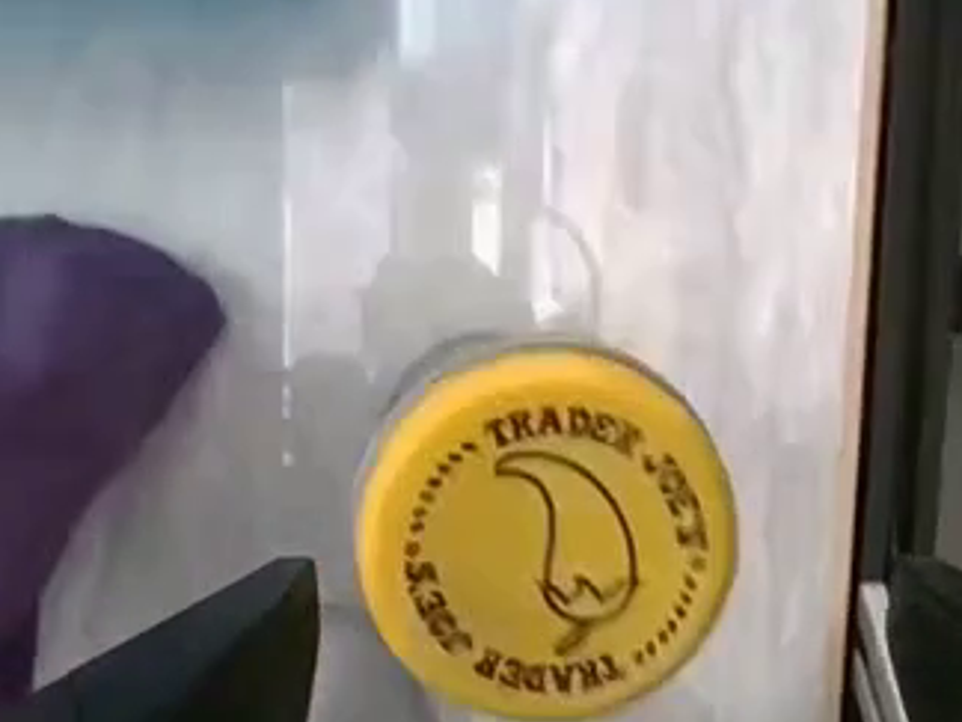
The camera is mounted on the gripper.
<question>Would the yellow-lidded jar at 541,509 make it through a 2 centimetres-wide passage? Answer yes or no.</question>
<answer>no</answer>
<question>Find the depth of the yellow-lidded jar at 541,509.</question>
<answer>11.7 centimetres</answer>
